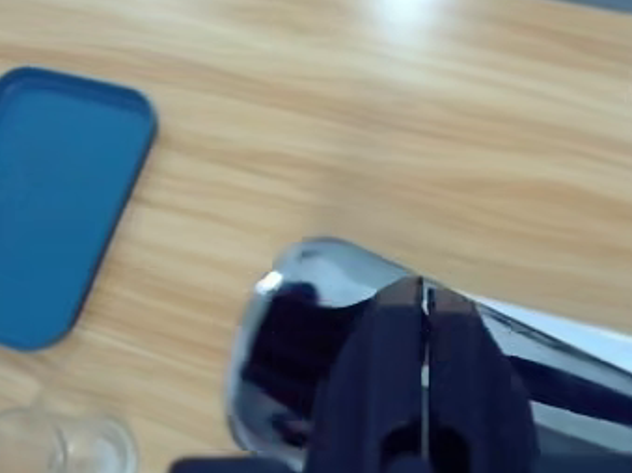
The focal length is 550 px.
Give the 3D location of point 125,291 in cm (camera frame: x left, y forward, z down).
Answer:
(15.2, 47.7, 4.6)

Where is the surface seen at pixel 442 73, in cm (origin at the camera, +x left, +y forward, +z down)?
(-10.6, 47.5, -13.4)

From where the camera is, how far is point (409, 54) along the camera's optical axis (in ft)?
1.606

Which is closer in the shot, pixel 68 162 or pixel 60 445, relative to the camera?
pixel 60 445

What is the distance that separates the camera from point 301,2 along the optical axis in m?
0.536

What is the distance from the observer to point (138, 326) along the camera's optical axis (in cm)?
46.3

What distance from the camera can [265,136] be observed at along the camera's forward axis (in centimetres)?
49.6

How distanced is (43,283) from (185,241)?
0.397ft

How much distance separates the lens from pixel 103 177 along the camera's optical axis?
51.6cm

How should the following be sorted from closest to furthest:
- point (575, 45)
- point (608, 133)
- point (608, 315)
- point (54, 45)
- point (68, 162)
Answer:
point (608, 315)
point (608, 133)
point (575, 45)
point (68, 162)
point (54, 45)

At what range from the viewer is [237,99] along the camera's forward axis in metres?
0.516

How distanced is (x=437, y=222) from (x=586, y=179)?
0.391ft

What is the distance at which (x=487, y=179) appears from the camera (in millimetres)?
432

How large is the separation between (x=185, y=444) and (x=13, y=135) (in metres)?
0.322

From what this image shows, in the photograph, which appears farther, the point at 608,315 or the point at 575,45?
the point at 575,45

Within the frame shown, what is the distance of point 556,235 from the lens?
1.318 feet

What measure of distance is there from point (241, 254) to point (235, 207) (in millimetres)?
41

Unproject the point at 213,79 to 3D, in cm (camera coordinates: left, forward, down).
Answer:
(8.6, 52.9, -13.4)

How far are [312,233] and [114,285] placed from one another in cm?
16.7

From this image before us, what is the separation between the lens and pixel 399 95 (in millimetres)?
478

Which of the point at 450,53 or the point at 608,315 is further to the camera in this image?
the point at 450,53

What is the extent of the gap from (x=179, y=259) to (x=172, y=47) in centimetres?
20.1

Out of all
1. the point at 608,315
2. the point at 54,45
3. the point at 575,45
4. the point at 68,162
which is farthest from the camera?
the point at 54,45
